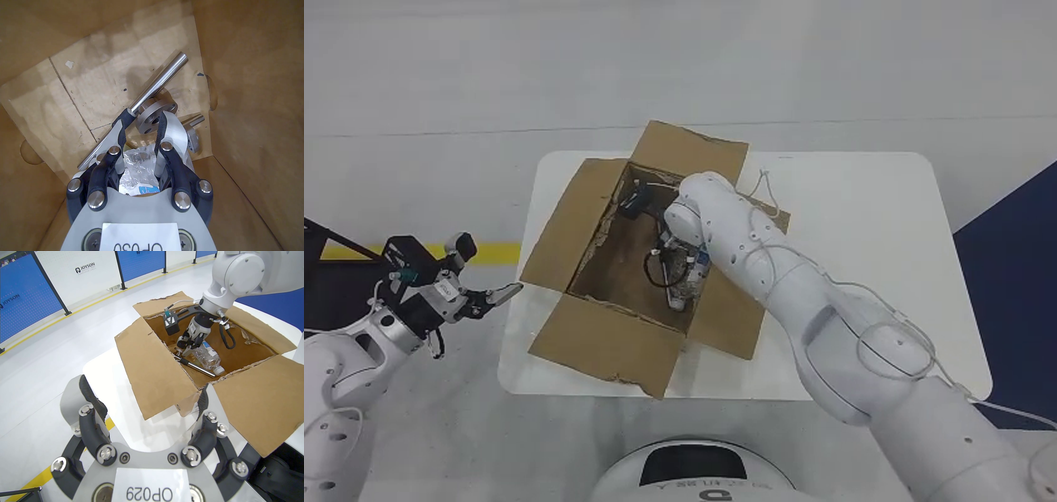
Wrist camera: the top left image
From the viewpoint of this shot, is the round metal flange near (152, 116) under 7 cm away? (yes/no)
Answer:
no
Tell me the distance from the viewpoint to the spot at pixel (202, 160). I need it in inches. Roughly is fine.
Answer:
8 in
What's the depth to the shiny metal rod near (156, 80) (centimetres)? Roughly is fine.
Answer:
13 cm
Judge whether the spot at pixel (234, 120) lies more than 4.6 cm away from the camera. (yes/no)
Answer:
yes
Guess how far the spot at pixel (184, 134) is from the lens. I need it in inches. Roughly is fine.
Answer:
4 in
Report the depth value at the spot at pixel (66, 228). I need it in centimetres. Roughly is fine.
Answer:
16 cm
